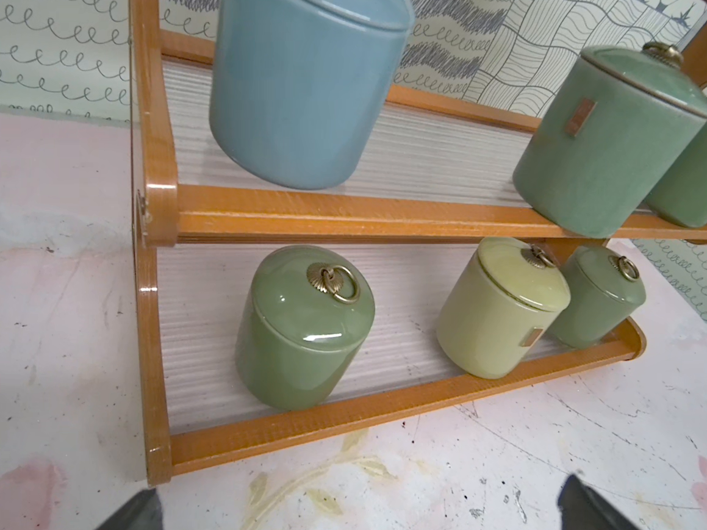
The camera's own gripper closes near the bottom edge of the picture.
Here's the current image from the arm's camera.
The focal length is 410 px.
> To get the tool pointing straight at the light blue canister near (x=317, y=17), which way do I go and by how much in meters? Number only. Positive means right and up.
[-0.016, 0.099]
> how far from the sage green canister near (x=308, y=311) are the gripper tips right now
Report lengths in meters. Number only.
0.135
> Gripper needs to go left or right to reach the bottom green canister near (x=601, y=276)?
right
